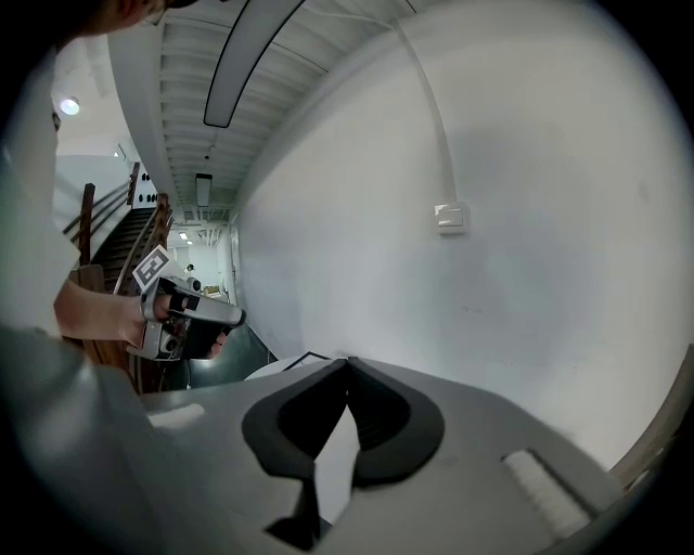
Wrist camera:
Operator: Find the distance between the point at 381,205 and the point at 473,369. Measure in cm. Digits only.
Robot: 65.7
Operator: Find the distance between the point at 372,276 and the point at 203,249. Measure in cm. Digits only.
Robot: 632.1
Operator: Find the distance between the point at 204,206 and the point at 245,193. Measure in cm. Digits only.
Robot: 112.9
